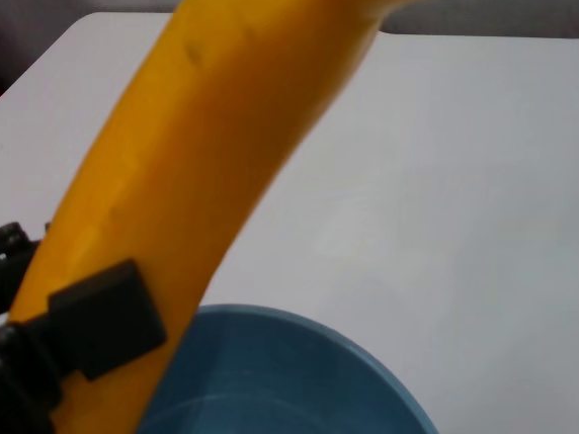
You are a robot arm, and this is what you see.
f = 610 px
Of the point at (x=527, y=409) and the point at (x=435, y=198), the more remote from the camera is the point at (x=435, y=198).
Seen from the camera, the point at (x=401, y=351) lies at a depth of 322 millimeters.
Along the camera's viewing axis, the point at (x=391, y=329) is 332 millimeters out.
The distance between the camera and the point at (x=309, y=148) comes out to 442 millimeters.
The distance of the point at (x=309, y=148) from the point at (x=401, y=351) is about 176 millimeters.
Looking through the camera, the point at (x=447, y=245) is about 356 millimeters away.
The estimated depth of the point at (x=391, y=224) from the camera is 376 millimeters.
